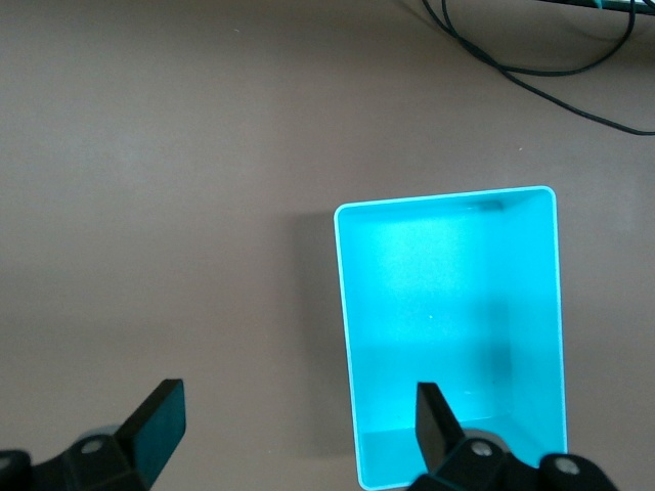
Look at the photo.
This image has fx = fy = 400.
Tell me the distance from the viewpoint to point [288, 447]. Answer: 52.8 cm
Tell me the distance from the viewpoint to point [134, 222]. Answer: 49.9 cm
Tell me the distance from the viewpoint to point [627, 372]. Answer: 54.7 cm
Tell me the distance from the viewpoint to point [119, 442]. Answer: 11.2 cm
